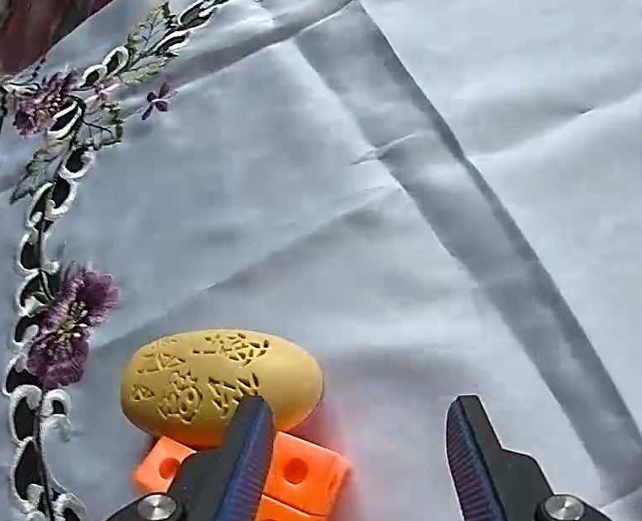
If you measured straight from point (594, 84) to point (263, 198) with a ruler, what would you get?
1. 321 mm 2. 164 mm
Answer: 2.
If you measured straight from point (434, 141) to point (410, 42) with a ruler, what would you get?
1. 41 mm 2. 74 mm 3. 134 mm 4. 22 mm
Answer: 2.
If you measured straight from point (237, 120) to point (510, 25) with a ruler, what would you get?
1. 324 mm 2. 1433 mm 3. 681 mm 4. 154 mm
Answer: 4.
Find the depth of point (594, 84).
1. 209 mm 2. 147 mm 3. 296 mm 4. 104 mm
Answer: 1.
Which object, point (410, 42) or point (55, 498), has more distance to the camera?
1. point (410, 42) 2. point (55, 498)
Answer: 1.
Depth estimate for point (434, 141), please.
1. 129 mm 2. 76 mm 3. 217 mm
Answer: 3.
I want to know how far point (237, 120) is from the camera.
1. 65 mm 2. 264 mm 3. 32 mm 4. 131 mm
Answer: 2.
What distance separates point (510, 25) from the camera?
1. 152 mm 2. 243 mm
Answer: 2.
